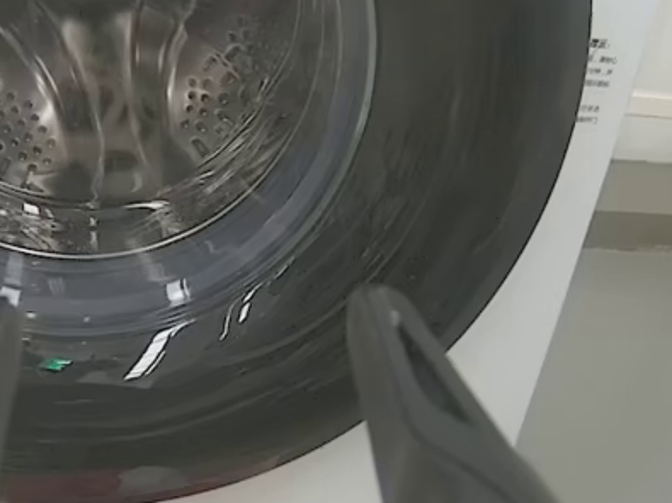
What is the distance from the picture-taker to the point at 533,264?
0.462 metres

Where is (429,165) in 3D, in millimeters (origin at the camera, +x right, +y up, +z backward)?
(47, 44, -434)

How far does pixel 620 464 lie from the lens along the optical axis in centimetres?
96.7

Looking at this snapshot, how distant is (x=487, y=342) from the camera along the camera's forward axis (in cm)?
48.1

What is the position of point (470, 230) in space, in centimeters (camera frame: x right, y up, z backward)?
(6.8, 1.1, -43.6)

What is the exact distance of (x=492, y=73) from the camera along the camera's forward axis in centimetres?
41.0

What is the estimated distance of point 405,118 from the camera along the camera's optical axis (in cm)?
42.5

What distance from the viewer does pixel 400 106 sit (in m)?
0.424

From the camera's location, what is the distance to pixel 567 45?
15.59 inches

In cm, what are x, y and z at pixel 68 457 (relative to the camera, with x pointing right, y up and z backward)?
(-14.4, -11.3, -43.6)

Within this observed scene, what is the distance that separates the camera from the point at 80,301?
0.442m

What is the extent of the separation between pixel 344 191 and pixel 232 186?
0.199 ft

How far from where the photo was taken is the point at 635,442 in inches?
39.73

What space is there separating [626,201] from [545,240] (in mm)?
1029
